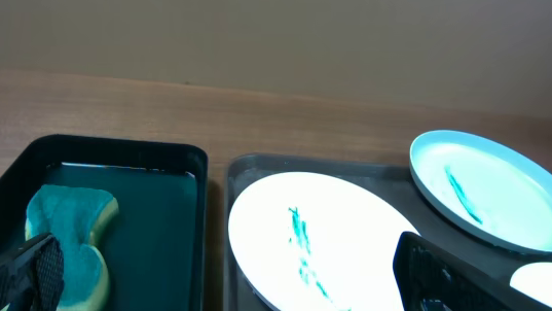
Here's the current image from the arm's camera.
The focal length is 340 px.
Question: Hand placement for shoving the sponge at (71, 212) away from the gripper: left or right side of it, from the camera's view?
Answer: Right.

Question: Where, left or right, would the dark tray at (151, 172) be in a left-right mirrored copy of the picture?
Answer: Right.

